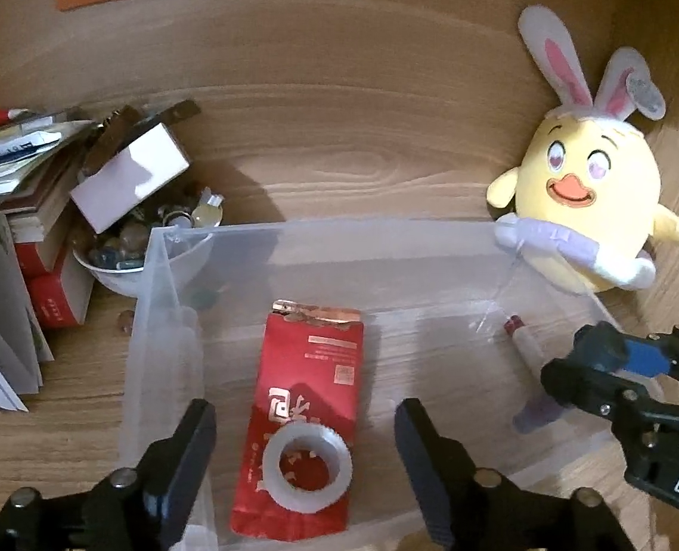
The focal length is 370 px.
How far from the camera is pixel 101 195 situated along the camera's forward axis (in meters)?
0.181

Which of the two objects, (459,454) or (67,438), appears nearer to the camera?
(459,454)

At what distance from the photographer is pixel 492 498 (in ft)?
0.209

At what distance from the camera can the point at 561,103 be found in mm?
322

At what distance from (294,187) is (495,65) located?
9.00 inches

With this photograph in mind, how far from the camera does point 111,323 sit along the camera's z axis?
0.219 metres

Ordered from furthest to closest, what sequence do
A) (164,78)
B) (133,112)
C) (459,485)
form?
(164,78)
(133,112)
(459,485)

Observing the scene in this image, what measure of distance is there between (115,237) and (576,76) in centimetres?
41.5

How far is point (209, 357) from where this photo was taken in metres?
0.211

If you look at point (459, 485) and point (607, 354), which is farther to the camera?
point (607, 354)

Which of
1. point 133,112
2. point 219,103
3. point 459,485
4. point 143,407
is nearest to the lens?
point 459,485

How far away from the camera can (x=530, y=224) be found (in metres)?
0.286

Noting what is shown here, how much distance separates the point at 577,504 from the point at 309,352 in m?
0.152

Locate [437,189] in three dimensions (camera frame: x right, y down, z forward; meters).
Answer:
(0.102, -0.089, 0.361)

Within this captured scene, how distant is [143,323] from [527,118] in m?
0.396

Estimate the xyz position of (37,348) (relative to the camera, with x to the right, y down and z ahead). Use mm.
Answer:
(-196, 42, 174)

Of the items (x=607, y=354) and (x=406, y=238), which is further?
(x=406, y=238)

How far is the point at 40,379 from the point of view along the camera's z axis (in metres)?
0.168

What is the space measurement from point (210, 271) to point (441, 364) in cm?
15.9

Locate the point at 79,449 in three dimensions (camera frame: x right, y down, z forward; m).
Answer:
(-0.143, 0.094, 0.147)

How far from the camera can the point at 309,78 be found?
25.5cm

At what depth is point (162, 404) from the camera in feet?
0.408

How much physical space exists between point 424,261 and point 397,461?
129 mm
